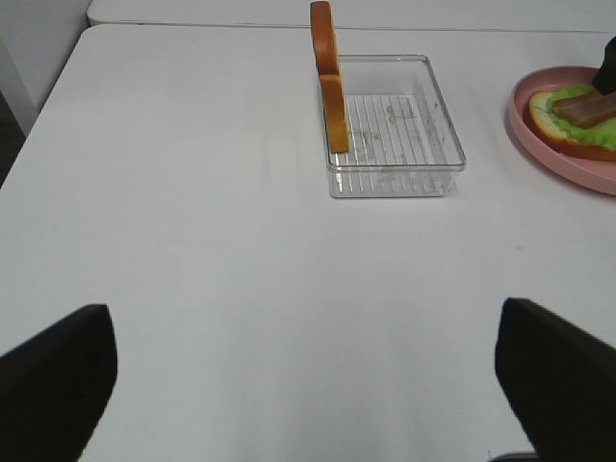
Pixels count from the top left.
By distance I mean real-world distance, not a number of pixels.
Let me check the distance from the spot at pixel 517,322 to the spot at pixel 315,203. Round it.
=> 0.37 meters
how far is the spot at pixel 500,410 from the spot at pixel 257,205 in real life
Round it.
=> 0.27 meters
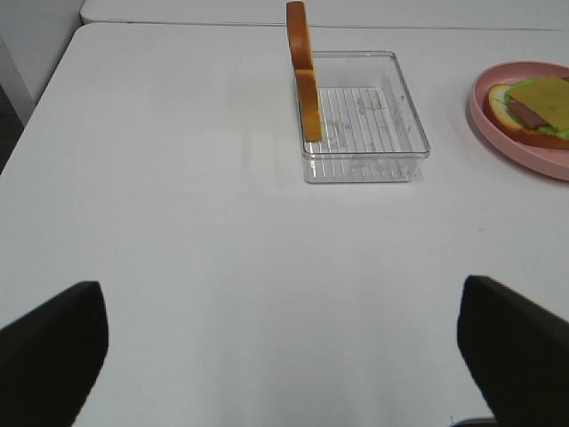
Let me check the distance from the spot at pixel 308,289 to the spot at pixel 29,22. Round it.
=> 0.48 meters
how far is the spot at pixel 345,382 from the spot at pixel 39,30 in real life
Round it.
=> 0.56 meters
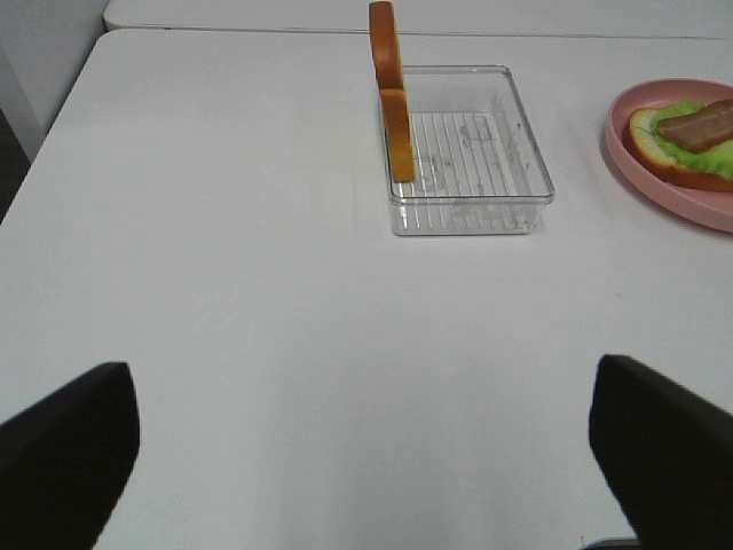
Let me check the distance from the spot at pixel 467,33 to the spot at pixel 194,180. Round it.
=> 0.40 meters
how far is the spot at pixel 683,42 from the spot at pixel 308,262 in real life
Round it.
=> 0.57 meters
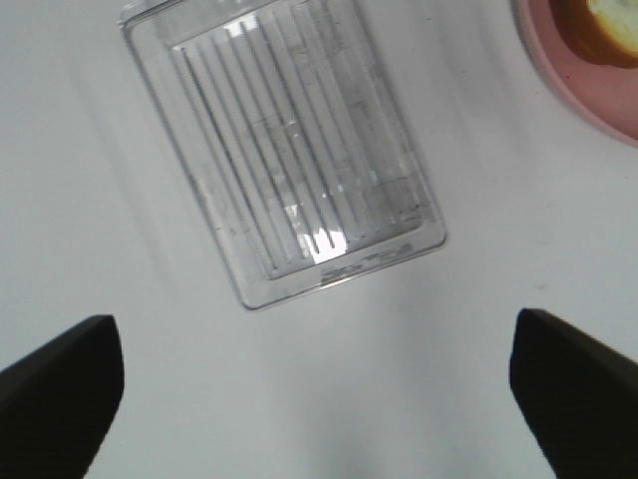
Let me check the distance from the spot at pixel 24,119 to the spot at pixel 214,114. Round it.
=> 0.13 meters
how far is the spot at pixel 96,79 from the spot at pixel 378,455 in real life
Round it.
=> 0.32 meters
